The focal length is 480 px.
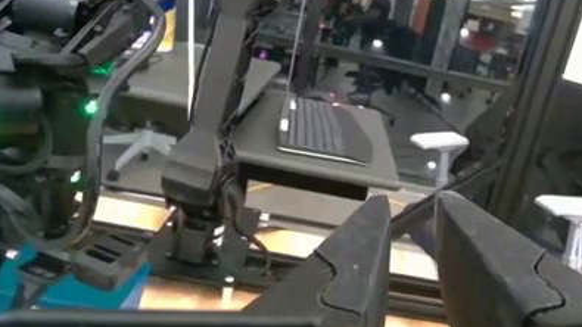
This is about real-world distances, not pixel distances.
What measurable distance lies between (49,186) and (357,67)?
3.218m

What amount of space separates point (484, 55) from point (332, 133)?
2.655m

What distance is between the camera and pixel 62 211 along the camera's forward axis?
1.174 feet

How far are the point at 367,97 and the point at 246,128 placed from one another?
100.46 inches

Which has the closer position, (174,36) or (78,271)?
(78,271)

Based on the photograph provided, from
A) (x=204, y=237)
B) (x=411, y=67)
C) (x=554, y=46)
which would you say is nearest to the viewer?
(x=554, y=46)

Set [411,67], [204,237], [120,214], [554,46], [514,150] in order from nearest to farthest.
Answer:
[554,46] → [514,150] → [204,237] → [120,214] → [411,67]

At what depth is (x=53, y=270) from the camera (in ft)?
1.283

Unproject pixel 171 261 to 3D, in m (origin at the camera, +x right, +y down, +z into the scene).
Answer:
(-0.146, 0.121, 0.632)

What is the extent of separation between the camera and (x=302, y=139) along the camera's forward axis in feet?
3.303

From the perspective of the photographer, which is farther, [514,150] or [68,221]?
[514,150]

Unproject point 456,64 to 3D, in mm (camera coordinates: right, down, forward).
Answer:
(1206, -726, 3323)

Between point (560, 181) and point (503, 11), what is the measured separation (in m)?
2.036

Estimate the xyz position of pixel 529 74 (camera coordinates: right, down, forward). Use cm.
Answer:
(27.2, -10.1, 50.7)

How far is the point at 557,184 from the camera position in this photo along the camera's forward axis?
1.594 meters

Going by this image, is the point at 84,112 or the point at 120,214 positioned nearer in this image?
the point at 84,112

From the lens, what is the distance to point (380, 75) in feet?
11.188

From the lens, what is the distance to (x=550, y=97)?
1.664 ft

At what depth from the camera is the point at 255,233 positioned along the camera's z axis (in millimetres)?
776

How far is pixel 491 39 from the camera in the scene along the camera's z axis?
3.242 m

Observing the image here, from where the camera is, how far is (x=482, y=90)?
3358 millimetres

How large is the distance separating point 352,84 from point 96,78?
3.206 m

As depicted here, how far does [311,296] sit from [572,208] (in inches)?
62.78
